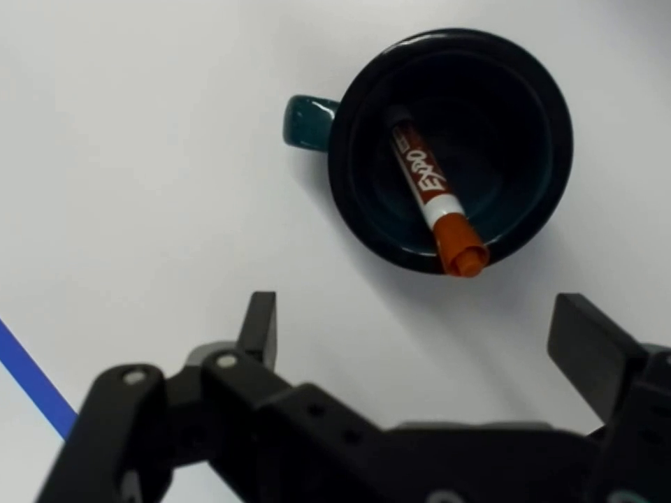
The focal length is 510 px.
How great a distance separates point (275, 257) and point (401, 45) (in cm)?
16.0

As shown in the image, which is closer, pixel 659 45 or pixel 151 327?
pixel 659 45

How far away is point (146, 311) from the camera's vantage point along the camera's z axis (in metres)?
0.35

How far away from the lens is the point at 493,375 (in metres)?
0.32

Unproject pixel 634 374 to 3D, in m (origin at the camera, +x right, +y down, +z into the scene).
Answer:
(0.070, 0.029, 0.124)

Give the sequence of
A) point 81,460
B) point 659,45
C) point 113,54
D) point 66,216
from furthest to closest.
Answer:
1. point 66,216
2. point 113,54
3. point 659,45
4. point 81,460

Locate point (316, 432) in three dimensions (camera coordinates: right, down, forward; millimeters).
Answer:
(-3, 30, 85)

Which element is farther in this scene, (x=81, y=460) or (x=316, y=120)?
(x=316, y=120)

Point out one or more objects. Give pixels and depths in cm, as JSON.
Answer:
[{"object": "cup", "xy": [560, 140], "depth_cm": 21.5}, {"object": "marker", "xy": [424, 171], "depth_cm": 24.2}]

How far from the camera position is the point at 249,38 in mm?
313

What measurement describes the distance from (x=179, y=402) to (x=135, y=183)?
261 mm

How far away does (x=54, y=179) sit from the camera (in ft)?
1.13

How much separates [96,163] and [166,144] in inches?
2.06

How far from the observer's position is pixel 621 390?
0.419ft

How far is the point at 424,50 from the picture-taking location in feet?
0.71

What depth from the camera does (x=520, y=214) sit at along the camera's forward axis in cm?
22.6

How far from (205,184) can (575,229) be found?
22.7 cm

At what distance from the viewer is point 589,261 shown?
305mm
